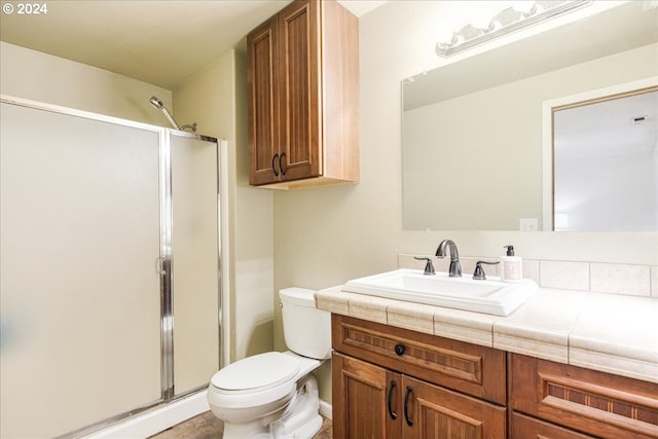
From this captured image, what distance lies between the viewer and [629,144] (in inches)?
41.8

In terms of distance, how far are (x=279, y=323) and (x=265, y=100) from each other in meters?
1.49

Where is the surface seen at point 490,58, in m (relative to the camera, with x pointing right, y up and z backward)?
(0.68, 0.68, -1.36)

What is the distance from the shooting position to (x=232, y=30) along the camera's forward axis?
6.36 feet

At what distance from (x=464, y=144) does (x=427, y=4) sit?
0.69m

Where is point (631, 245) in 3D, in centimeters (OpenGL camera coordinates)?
(100, -8, -106)

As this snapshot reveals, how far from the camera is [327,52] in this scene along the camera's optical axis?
5.19 feet

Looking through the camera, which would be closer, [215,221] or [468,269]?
[468,269]

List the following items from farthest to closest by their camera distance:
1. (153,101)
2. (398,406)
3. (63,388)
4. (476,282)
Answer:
(153,101) > (63,388) > (476,282) > (398,406)

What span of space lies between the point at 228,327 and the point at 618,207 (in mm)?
2101

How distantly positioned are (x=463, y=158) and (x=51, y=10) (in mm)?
2300

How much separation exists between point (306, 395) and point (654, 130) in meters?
1.92

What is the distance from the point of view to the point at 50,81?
2211mm

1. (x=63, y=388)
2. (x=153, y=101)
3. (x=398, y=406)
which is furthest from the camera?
(x=153, y=101)

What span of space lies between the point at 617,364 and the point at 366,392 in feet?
2.30

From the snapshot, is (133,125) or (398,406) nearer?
(398,406)

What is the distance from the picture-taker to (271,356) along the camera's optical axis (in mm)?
1743

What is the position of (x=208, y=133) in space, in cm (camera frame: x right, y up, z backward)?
(-90, 64, -238)

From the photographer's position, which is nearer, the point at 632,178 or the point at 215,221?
the point at 632,178

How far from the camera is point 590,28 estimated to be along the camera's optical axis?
1136mm

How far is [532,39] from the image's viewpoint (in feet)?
4.11

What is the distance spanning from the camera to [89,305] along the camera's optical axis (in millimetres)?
1684

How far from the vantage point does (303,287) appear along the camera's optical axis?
208 centimetres
